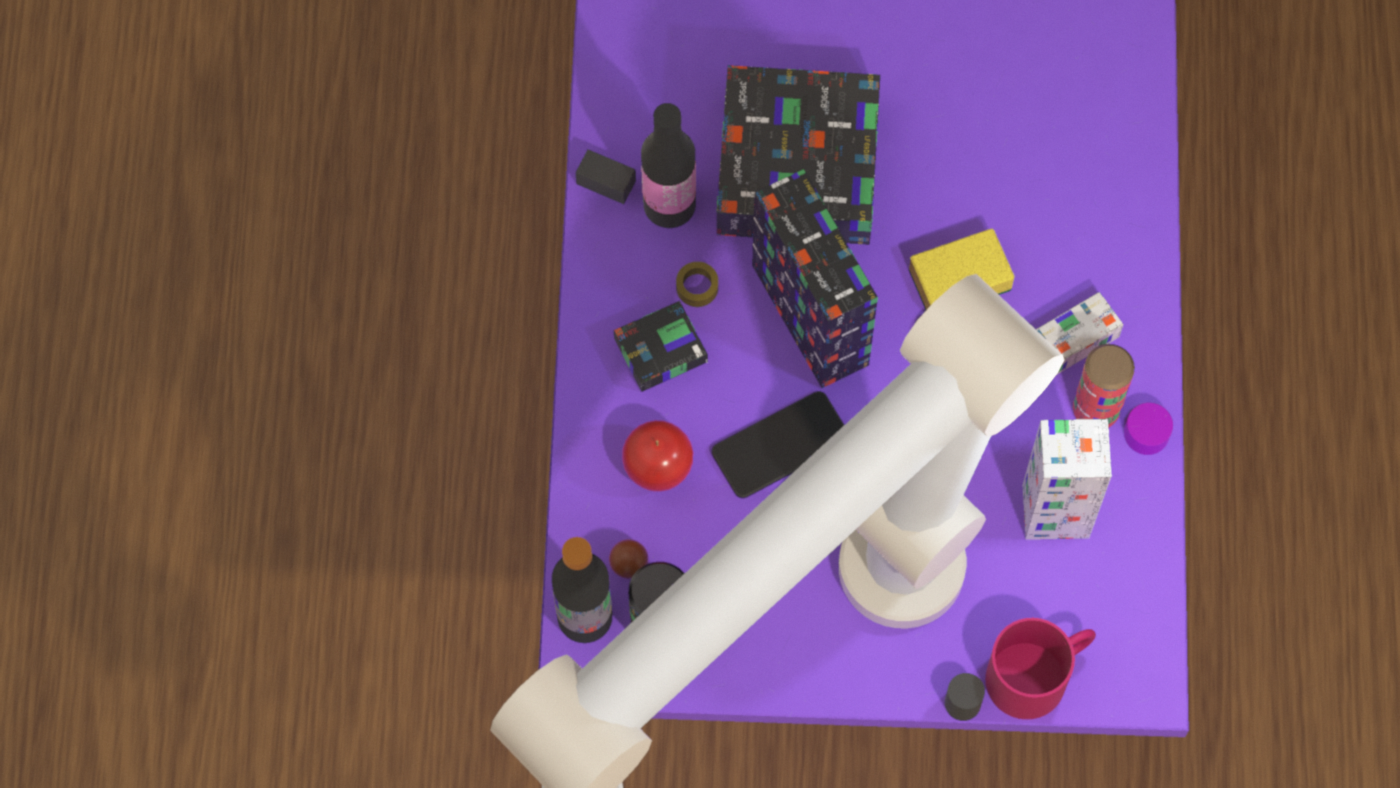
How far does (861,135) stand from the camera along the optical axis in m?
3.580

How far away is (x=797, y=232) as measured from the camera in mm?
3389

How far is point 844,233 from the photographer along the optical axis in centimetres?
357.7

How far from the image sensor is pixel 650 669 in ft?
9.785

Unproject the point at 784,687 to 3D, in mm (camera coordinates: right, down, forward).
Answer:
(91, 315, 3420)

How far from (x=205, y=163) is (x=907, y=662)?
5.460 ft

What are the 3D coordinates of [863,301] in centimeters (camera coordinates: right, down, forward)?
(17.2, -9.7, 336.1)

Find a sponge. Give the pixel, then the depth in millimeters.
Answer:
[959,264], 3552 millimeters

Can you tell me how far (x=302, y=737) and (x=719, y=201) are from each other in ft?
3.895

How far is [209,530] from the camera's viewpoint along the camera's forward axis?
4450 millimetres

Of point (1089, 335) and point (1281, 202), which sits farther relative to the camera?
point (1281, 202)

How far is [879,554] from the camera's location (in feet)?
10.950

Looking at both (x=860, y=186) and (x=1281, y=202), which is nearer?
(x=860, y=186)

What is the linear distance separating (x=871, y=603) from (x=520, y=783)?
1.045 metres

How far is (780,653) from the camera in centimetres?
343.3

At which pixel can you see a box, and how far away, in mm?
[605, 176], 3597 mm

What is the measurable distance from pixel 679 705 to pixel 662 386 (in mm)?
366

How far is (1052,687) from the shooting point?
3.415 m

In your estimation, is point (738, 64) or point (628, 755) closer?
point (628, 755)
